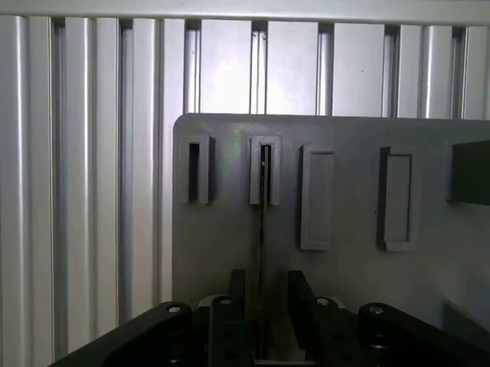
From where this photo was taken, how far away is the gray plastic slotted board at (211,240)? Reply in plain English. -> The distance from the camera to the gray plastic slotted board at (211,240) comes out to 17.5cm.
